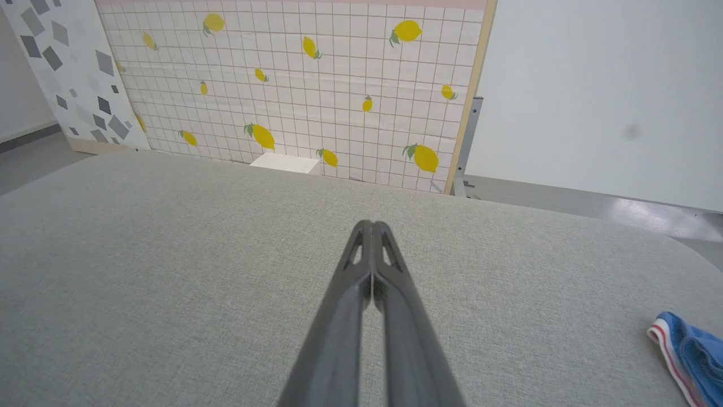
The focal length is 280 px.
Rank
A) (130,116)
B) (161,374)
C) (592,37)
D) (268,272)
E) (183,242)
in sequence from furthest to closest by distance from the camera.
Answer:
(130,116) → (592,37) → (183,242) → (268,272) → (161,374)

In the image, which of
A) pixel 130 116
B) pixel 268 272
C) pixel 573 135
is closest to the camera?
pixel 268 272

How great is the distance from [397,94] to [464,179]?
473 mm

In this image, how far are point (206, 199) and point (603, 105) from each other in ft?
3.716

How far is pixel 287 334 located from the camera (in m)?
0.231

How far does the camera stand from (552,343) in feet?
0.758

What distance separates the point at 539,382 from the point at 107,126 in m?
1.690

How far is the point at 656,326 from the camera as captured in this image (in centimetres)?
23.1

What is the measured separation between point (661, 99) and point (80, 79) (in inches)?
82.89

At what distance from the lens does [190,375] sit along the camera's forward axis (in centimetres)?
20.4

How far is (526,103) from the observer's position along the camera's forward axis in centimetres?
91.2

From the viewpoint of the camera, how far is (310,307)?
0.825 feet

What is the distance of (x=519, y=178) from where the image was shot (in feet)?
3.466

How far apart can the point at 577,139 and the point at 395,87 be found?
25.86 inches

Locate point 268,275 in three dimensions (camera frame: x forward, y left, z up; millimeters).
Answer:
(279, 94, -73)

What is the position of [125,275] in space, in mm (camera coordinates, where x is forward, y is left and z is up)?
(272, 237, -73)

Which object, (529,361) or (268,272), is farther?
(268,272)

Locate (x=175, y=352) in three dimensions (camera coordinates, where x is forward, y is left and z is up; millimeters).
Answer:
(215, 147, -118)

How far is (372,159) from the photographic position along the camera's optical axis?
97.8 centimetres

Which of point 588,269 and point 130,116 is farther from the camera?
point 130,116

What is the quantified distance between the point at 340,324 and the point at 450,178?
3.070 feet

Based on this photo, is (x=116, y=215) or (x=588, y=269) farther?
(x=116, y=215)

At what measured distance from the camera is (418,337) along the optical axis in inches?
2.51
